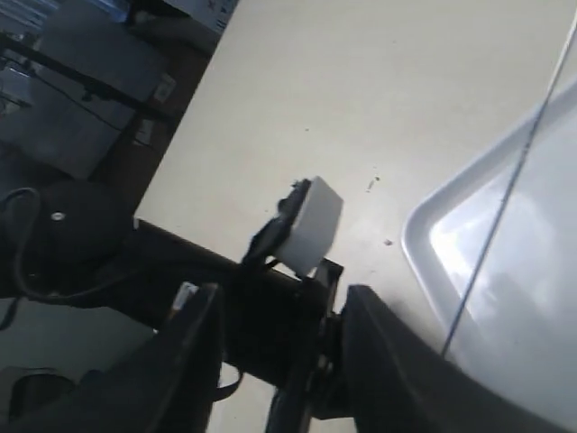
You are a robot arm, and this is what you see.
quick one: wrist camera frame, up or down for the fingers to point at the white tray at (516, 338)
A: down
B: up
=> A
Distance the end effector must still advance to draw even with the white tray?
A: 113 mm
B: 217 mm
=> A
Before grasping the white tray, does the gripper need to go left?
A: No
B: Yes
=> A
